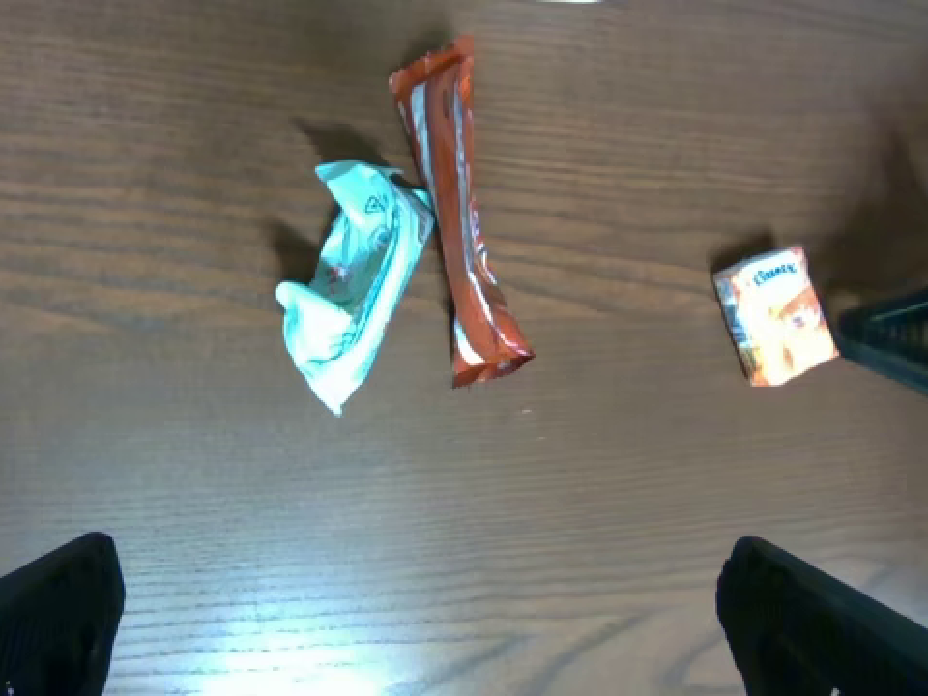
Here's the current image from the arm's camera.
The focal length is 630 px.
How far does the small orange packet at column 432, row 86 sit from the gripper fingertips? Reply in plain English. Distance from the fingertips to the small orange packet at column 432, row 86: 27.8 cm.
